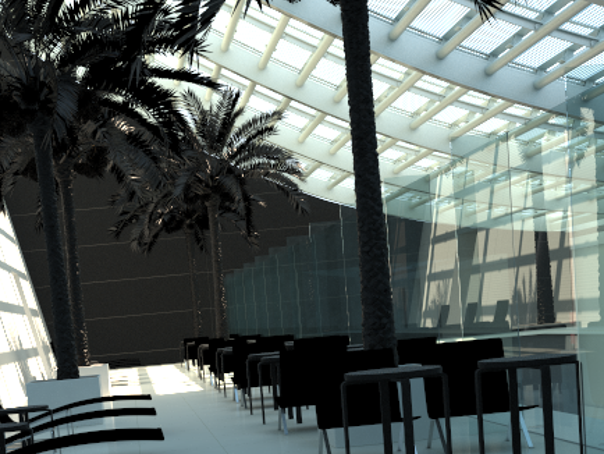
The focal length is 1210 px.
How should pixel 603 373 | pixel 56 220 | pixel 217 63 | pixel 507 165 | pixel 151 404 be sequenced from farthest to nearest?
pixel 217 63 → pixel 151 404 → pixel 56 220 → pixel 507 165 → pixel 603 373

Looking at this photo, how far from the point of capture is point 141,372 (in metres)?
35.3

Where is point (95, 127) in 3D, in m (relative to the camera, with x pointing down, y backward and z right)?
(-1.68, -21.34, -3.55)

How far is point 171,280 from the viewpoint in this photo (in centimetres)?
4157

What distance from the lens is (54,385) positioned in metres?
16.1

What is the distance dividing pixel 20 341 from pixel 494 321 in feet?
66.7

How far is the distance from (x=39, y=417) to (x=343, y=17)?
5542mm

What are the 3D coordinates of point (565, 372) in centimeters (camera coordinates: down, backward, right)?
(118, -1004, 213)

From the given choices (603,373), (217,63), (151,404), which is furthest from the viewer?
(217,63)

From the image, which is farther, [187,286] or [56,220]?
[187,286]

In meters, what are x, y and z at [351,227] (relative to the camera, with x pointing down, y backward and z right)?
(0.03, -16.85, 0.65)

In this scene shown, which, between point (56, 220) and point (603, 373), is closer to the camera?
point (603, 373)

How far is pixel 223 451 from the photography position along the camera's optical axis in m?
11.4

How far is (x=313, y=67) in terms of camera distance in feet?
90.9

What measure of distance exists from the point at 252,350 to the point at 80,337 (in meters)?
6.05

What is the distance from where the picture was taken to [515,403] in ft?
30.2

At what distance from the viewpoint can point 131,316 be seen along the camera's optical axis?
135ft

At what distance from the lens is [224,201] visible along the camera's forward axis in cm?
3109

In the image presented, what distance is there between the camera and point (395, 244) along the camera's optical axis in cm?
1401

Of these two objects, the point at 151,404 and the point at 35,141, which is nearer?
the point at 35,141

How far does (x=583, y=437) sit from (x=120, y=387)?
1937cm

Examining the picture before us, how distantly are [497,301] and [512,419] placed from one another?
7.05ft

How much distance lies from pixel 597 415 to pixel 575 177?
1.58 metres
